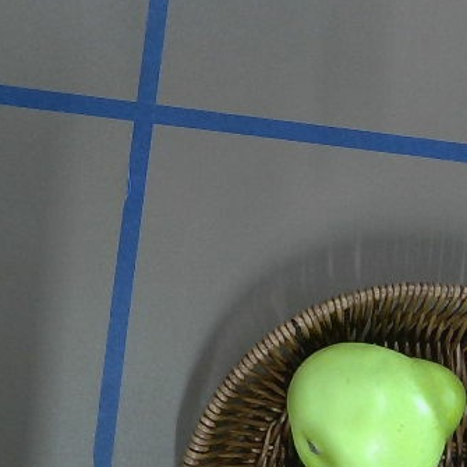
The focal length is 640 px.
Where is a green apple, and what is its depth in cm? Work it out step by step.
Pixel: (377, 411)
Edge pixels: (290, 386), (440, 458)
Apparent span = sqrt((440 - 290)**2 + (458 - 386)**2) = 166 px
Real span ~ 7.1 cm
Depth = focal length * real span / apparent span = 640 * 7.1 / 166 = 27.4 cm
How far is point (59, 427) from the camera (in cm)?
33.4
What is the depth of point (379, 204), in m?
0.346
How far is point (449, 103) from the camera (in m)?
0.348
